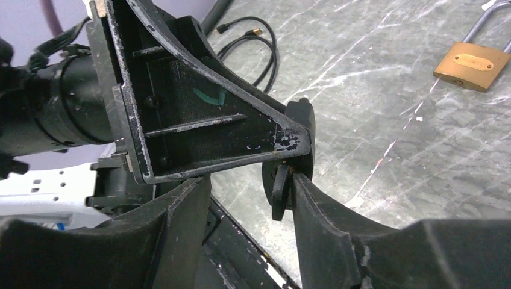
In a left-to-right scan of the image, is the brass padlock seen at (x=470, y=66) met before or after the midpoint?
after
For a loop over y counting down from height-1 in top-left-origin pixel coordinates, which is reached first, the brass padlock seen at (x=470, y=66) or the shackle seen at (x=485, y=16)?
the brass padlock
